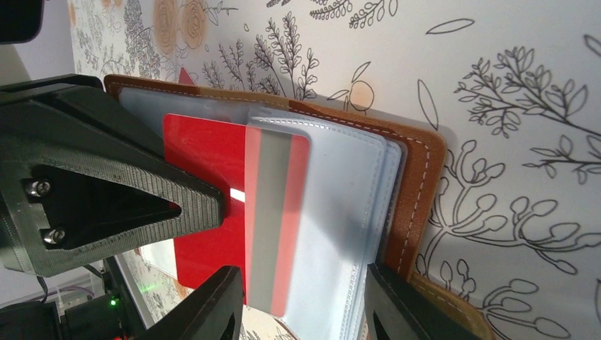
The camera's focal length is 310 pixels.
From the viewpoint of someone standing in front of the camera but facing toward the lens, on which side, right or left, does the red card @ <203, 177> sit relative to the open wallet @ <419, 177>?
right
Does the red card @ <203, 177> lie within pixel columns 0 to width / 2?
yes
